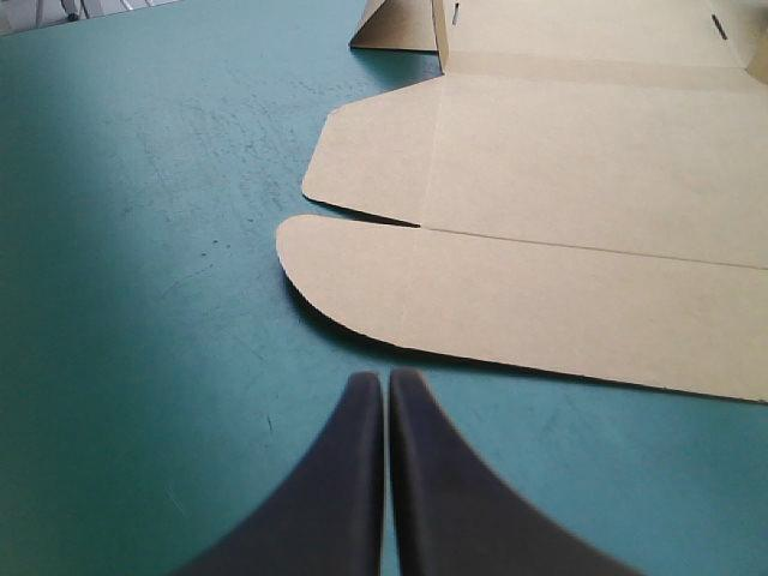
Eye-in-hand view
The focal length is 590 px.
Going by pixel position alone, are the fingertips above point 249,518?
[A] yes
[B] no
A

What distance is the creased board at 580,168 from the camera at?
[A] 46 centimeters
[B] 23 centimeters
A

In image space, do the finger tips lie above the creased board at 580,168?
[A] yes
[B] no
B

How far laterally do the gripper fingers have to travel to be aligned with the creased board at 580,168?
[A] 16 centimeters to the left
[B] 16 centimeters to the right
B

